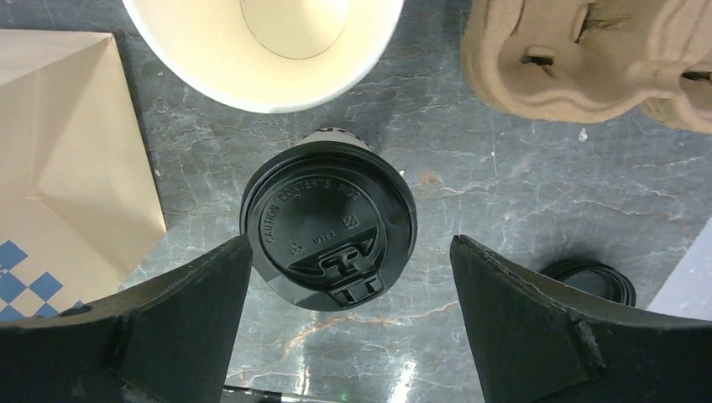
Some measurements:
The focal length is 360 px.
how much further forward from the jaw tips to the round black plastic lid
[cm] 1.8cm
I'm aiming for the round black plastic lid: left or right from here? left
